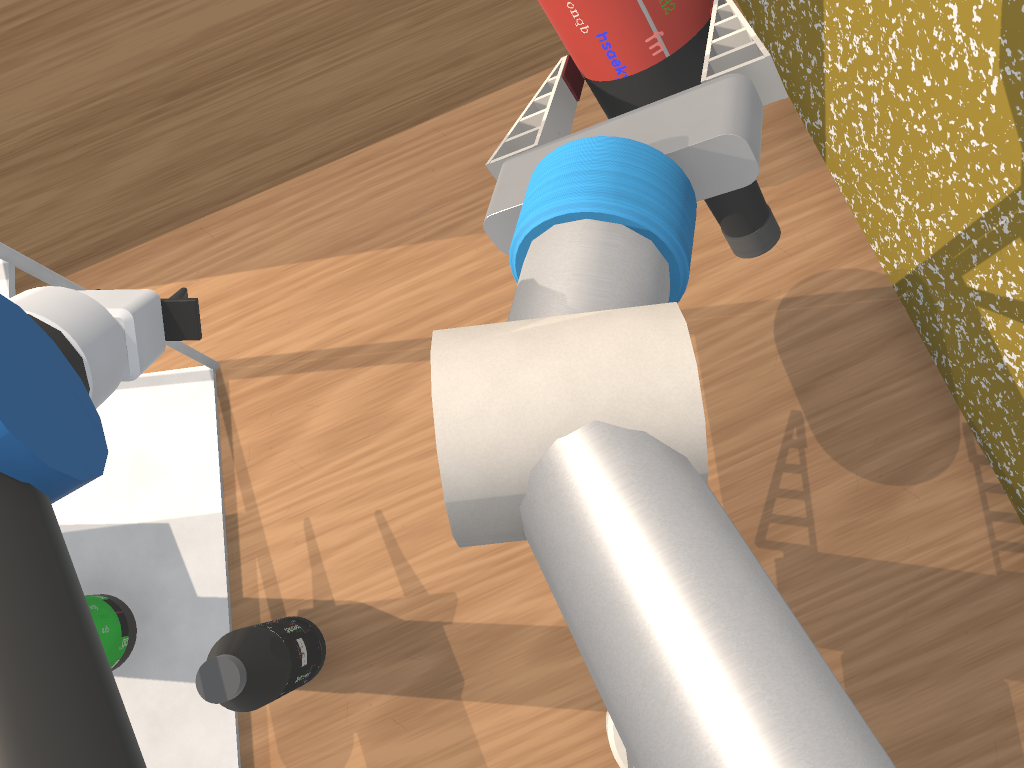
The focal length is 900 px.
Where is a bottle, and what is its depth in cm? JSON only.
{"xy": [261, 663], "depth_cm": 62.8}
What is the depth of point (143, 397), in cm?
80.4
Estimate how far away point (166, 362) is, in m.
0.81
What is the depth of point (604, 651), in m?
0.23
